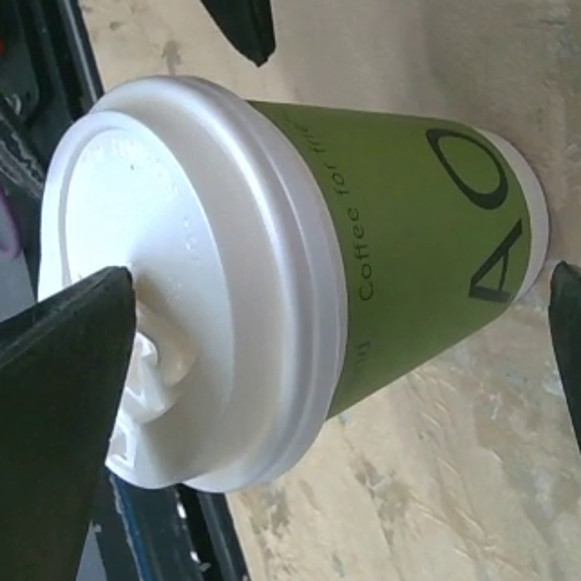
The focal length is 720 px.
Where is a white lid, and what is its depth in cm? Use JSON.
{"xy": [176, 185], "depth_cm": 13.0}
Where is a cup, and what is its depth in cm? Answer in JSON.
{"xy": [312, 248], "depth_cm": 12.7}
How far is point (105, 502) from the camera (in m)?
0.433
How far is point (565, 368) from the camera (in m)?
0.138
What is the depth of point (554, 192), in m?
0.208
